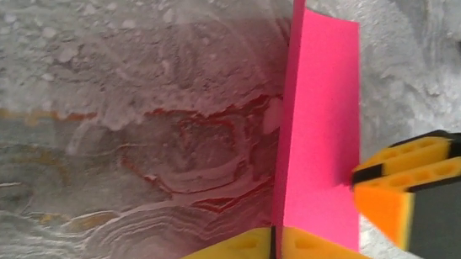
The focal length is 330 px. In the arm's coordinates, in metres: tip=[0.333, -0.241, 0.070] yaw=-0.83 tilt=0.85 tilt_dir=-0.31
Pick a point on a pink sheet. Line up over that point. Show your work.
Pink sheet: at (319, 138)
Going straight down, the gripper lands at: (176, 202)
Offset right in the image ≈ 0.090 m
Offset up in the image ≈ 0.020 m
Image right, in the arm's axes = (cos(yaw), sin(yaw)) = (cos(-0.83), sin(-0.83)) = (0.675, -0.738)
Image up, in the arm's axes = (-sin(yaw), cos(yaw)) = (0.738, 0.675)
Move = offset right × image right + offset up × image up = 0.090 × (0.675, -0.738) + 0.020 × (0.738, 0.675) = (0.076, -0.053) m
New position = tip + move = (0.333, -0.241) + (0.076, -0.053) = (0.409, -0.294) m
Distance to move = √(0.076² + (-0.053)²) = 0.093 m
Lined up to begin with (within 0.02 m)? 0.093 ≥ 0.02, so no
